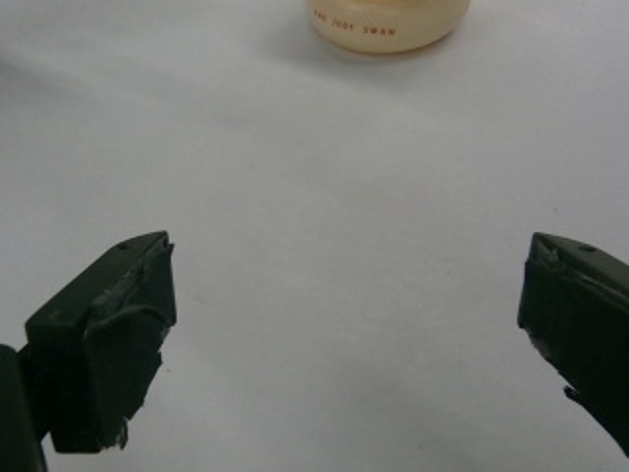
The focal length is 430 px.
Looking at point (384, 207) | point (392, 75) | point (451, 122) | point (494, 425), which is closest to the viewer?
point (494, 425)

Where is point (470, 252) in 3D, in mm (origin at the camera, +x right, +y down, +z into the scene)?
(66, 7, 181)

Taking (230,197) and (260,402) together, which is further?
(230,197)

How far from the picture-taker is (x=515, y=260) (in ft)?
0.582

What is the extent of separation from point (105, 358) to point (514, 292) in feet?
0.505

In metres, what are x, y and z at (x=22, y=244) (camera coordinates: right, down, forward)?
(-0.142, 0.004, 0.204)

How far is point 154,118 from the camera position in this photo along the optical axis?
24.7cm

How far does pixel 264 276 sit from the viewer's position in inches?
7.22

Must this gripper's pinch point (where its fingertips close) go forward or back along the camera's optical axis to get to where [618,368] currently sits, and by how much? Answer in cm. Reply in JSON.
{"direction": "back", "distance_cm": 4.1}

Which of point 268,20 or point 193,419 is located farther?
point 268,20

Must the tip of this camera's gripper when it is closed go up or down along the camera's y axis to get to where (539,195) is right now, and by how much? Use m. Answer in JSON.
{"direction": "up", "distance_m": 0.025}

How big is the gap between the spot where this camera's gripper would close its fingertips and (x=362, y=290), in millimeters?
67

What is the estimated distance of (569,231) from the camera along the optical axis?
18.2 cm

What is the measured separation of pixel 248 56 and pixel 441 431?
238 mm

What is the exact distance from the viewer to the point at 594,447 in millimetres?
139

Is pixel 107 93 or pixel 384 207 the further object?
pixel 107 93

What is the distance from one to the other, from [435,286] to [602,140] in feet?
0.383

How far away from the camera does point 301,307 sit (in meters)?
0.174

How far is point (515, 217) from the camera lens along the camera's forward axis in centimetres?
18.9

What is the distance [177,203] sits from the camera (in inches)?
8.26

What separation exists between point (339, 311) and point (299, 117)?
117 mm

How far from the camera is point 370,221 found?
7.64 inches

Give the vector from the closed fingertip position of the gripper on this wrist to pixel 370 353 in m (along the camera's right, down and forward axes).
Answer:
(0.015, 0.038, 0.049)

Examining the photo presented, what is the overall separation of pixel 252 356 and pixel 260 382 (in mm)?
10

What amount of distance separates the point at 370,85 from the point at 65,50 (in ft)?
0.724

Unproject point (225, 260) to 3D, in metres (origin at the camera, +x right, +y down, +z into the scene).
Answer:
(-0.040, 0.011, 0.190)

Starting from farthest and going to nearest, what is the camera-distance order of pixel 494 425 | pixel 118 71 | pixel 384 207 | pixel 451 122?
pixel 118 71 > pixel 451 122 > pixel 384 207 > pixel 494 425
